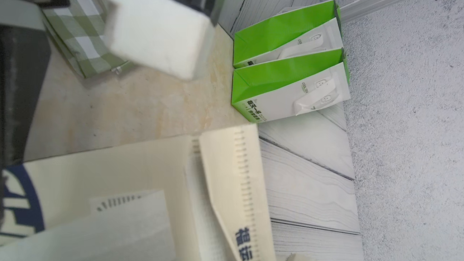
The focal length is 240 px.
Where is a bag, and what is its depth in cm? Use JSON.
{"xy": [290, 79], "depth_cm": 52.4}
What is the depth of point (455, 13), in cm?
55.1
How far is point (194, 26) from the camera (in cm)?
7.2
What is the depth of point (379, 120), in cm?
58.8
